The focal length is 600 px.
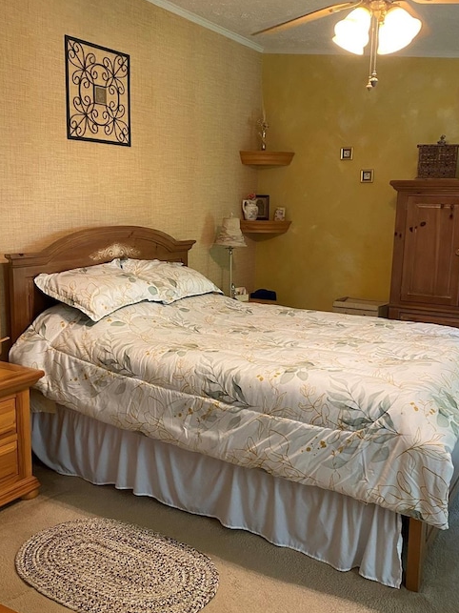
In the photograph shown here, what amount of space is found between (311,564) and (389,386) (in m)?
0.77

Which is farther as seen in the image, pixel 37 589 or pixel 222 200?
pixel 222 200

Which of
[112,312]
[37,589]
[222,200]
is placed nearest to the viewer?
[37,589]

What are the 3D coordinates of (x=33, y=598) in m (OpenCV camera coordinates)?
(-0.69, 1.03, 2.09)

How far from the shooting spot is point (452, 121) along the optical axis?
4.40 m

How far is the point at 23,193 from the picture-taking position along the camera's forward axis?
3.12 meters

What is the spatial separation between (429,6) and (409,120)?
3.71ft

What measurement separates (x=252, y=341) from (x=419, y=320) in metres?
1.83

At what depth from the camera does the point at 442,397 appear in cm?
224

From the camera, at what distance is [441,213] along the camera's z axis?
411 centimetres

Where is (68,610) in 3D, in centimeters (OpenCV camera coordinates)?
(-55, 104, 203)

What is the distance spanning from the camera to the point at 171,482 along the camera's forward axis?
105 inches

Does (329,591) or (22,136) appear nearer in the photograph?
(329,591)

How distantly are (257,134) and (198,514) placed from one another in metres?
3.36

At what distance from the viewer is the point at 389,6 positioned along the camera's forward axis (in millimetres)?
2328

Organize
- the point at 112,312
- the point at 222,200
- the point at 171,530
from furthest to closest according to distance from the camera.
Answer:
the point at 222,200
the point at 112,312
the point at 171,530

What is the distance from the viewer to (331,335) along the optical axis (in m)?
3.07

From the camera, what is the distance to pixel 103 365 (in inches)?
108

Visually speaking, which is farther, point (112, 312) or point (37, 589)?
point (112, 312)

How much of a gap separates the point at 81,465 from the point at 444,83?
3.65 metres

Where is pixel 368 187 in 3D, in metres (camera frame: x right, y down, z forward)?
(1.10, -0.94, 4.74)

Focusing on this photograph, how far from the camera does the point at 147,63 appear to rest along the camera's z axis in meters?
3.81

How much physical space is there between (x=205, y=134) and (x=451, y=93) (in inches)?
72.0
